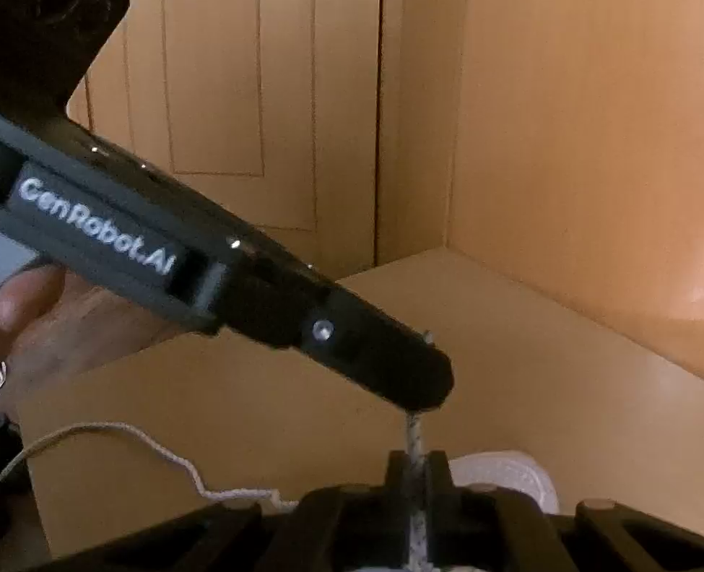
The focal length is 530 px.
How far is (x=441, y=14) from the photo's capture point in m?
0.60

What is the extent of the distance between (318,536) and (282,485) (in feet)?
0.94

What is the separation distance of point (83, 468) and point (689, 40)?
2.027 ft

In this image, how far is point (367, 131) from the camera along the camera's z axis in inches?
40.40

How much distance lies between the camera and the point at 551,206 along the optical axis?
0.56m

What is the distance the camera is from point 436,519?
0.09m

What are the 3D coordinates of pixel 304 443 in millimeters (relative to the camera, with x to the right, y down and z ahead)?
(-35, 111, 377)

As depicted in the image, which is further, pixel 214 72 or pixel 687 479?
pixel 214 72

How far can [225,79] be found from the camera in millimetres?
1029

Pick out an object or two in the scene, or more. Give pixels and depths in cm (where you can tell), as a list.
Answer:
- shoe (515, 477)
- speckled white lace (416, 438)
- table (668, 423): 39.2 cm

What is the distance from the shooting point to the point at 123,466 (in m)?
0.35

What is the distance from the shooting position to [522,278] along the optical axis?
2.036 ft

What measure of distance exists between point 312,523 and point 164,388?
0.39 meters

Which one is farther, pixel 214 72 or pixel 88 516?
pixel 214 72

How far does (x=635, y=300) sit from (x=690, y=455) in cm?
21.3

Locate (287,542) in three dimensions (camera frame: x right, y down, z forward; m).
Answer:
(-0.010, 0.036, 0.072)

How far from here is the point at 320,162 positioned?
1.07m

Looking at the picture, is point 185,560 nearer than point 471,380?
Yes
